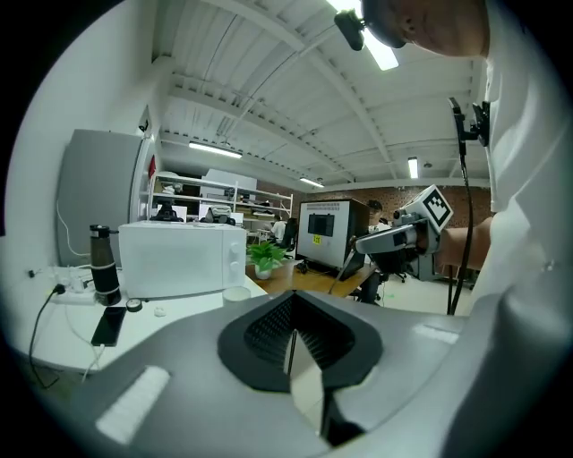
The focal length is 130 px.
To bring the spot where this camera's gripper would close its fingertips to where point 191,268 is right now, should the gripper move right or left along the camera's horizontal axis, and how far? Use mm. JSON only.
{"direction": "left", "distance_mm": 350}

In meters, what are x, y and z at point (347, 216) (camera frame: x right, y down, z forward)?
(0.334, -0.063, 0.736)

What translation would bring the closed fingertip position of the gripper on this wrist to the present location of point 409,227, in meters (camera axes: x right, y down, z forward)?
(0.195, -0.054, 0.075)

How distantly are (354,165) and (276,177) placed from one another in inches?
103.15

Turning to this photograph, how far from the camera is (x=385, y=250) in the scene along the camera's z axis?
0.639ft

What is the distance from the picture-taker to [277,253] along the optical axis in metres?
0.64

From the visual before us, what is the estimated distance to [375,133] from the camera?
1.91 meters

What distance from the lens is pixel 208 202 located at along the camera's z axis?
3025 millimetres

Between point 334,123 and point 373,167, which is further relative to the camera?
point 373,167

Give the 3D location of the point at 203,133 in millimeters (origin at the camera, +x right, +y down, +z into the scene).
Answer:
(-1956, -2160, 2422)

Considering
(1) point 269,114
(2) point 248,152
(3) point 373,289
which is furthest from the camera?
(2) point 248,152

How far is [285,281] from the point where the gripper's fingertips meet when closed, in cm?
65.2

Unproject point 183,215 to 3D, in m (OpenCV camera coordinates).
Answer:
(-2.102, -0.253, 2.277)

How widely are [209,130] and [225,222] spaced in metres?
2.30

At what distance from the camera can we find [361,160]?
3287 mm

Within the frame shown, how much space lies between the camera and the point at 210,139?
8.901ft

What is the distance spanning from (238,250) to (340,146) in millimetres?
3422

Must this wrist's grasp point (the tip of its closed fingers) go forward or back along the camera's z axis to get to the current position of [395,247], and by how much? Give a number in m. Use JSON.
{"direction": "forward", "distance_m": 0.077}

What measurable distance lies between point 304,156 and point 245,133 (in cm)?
174.2

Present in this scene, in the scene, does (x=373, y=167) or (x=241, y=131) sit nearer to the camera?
(x=241, y=131)

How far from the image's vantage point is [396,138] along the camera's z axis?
6.696 feet

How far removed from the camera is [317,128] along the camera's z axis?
7.579ft

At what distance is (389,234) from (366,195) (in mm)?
4926

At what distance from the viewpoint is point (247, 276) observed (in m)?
0.66

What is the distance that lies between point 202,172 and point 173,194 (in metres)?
1.78

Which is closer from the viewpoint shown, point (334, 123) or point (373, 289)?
point (373, 289)

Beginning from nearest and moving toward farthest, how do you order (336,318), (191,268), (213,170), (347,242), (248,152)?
(336,318), (191,268), (347,242), (248,152), (213,170)
